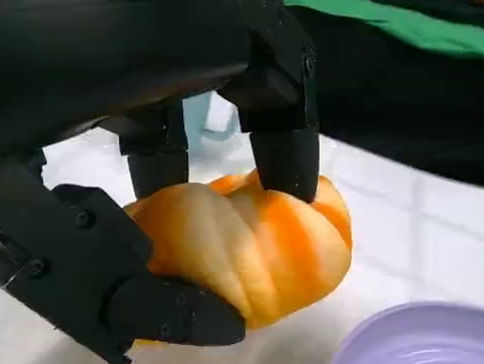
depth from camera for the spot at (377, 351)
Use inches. 7.4 inches
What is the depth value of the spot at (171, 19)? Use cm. 7.1 centimeters
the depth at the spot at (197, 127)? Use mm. 325 millimeters
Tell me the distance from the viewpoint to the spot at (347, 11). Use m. 0.561 meters
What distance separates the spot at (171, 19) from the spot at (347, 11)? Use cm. 56.2 centimeters
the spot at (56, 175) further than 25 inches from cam no
